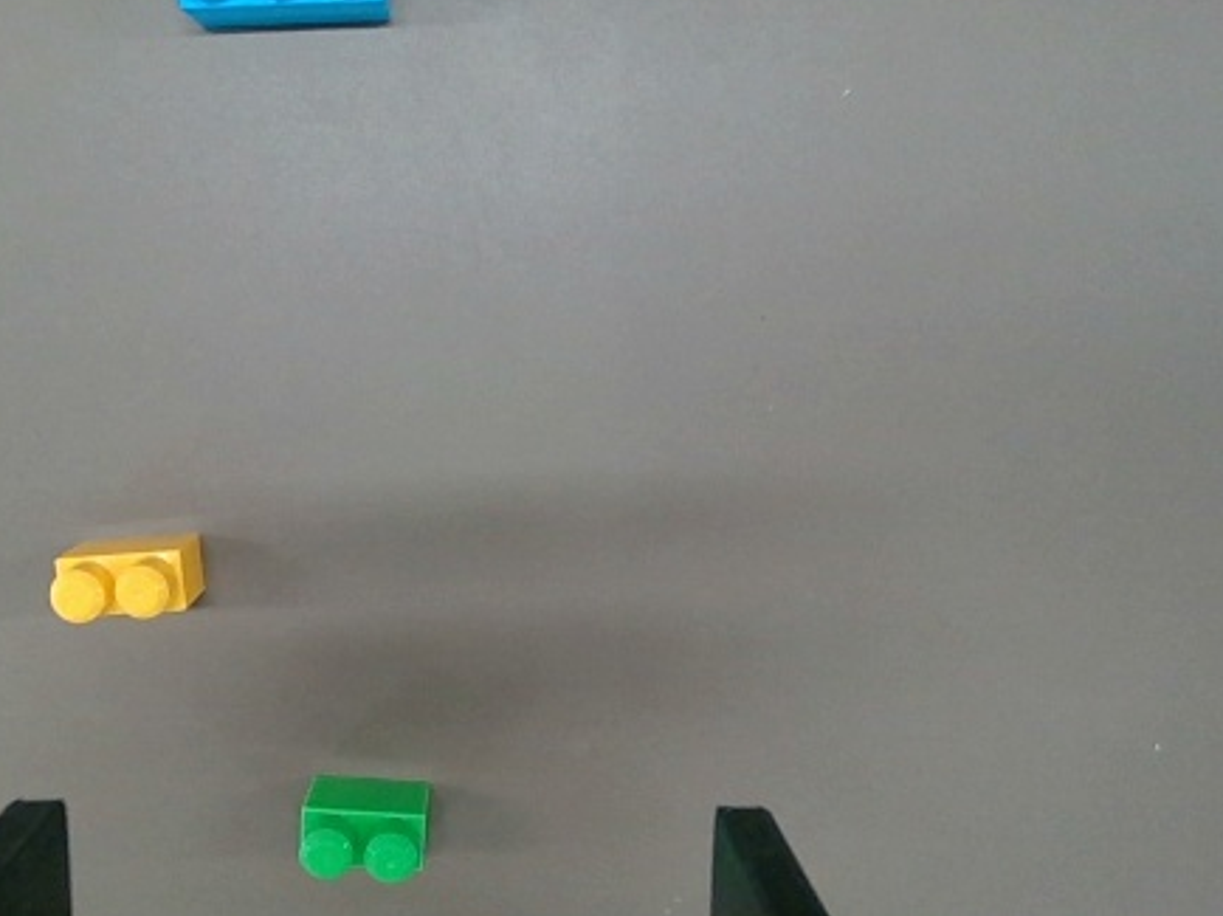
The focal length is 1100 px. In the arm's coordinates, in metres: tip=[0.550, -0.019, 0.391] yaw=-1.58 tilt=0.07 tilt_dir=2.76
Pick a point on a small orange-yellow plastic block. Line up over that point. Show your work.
Small orange-yellow plastic block: pixel (128, 576)
Where the gripper would land: (466, 418)
Gap right in the picture ~ -0.157 m
Gap up in the picture ~ -0.061 m
Picture right, in the arm's axes = (cos(yaw), sin(yaw)) = (cos(-1.58), sin(-1.58)) = (-0.009, -1.000)
Picture up, in the arm's axes = (-sin(yaw), cos(yaw)) = (1.000, -0.009)
Move = gap right * picture right + gap up * picture up = -0.157 * (-0.009, -1.000) + (-0.061) * (1.000, -0.009) = (-0.060, 0.158) m
Goal = tip + move = (0.550, -0.019) + (-0.060, 0.158) = (0.490, 0.139) m
Distance to move = sqrt((-0.060)**2 + 0.158**2) = 0.169 m
Lined up before the move (within 0.02 m)? 0.169 >= 0.02, so no
